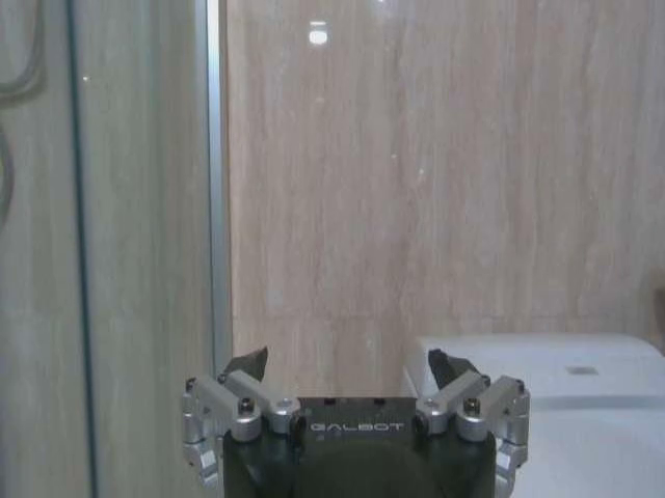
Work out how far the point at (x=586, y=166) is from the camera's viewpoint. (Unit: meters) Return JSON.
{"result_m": 0.710}
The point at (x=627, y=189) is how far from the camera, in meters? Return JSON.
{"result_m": 0.719}
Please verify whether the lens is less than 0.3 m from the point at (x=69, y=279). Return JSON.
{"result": false}
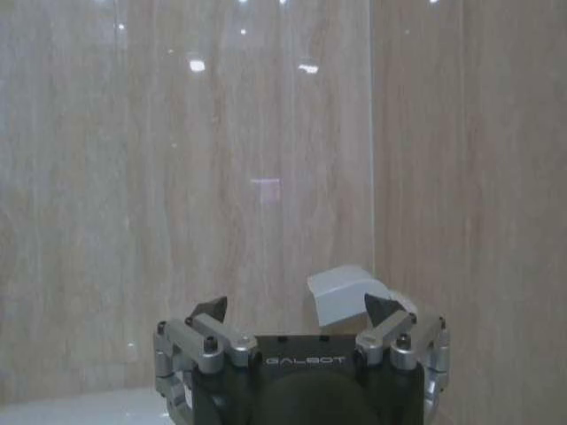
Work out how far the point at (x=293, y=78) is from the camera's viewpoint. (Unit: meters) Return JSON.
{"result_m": 0.555}
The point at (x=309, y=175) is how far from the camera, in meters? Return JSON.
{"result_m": 0.556}
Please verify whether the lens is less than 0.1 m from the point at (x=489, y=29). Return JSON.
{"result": false}
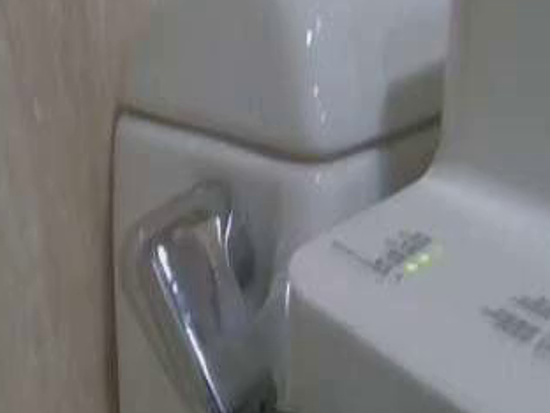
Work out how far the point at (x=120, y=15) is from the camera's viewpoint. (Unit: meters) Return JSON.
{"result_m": 0.329}
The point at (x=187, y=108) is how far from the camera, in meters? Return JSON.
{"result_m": 0.262}
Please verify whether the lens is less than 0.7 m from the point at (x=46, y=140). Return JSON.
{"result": true}
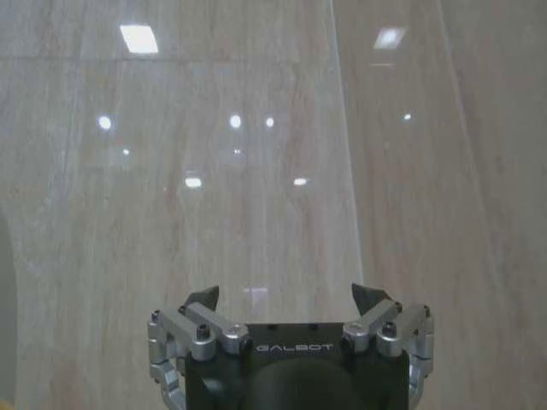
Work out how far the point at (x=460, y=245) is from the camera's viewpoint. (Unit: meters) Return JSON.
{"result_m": 0.259}
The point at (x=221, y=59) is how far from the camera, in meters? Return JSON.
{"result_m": 0.510}
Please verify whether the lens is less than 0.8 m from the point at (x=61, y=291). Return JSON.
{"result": true}
